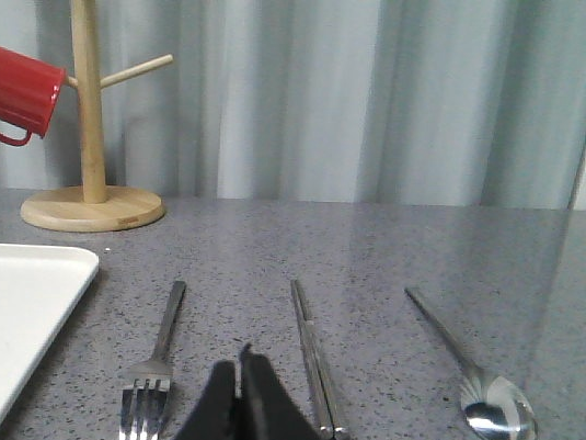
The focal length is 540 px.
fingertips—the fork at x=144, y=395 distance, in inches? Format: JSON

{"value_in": 6.9}

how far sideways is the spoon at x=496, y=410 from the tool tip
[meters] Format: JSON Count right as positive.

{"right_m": 0.133}

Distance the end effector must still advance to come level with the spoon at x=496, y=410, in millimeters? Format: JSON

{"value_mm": 139}

